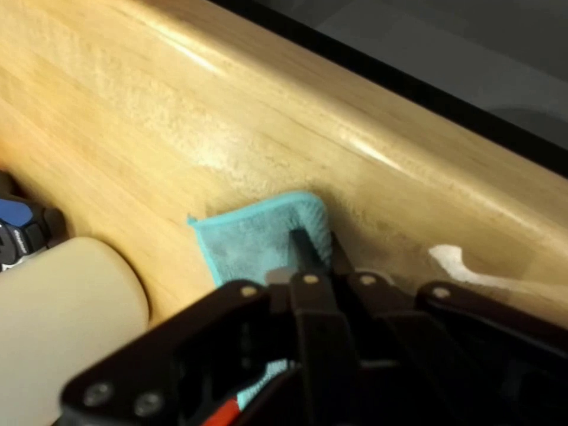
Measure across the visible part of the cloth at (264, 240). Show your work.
Actual size ≈ 2.8 cm
Endpoints: (254, 204), (272, 269)
Size in the image = √((272 − 254)² + (269 − 204)²) = 67 px
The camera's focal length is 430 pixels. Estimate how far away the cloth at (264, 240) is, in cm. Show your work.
Distance from the camera = focal length × actual size ÷ size in the image = 430 × 2.8 ÷ 67 = 18.0 cm
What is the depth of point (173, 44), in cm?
17.7
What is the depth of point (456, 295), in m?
0.117
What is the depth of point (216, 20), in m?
0.177
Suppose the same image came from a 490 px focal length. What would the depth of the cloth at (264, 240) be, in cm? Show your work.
Distance from the camera = focal length × actual size ÷ size in the image = 490 × 2.8 ÷ 67 = 20.5 cm
